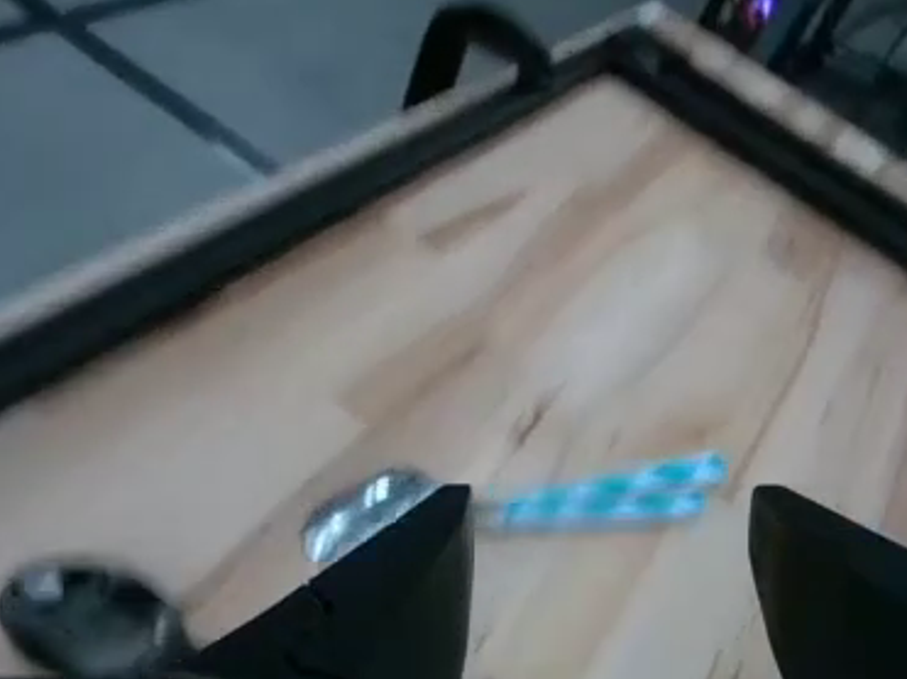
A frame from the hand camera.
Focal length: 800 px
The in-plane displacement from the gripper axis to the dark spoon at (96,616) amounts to 14.5 cm left and 9.2 cm down.
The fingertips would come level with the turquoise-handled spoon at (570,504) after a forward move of 20.8 cm.
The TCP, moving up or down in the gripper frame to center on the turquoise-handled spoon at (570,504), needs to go 11.1 cm down.
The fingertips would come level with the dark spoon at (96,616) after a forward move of 10.2 cm.
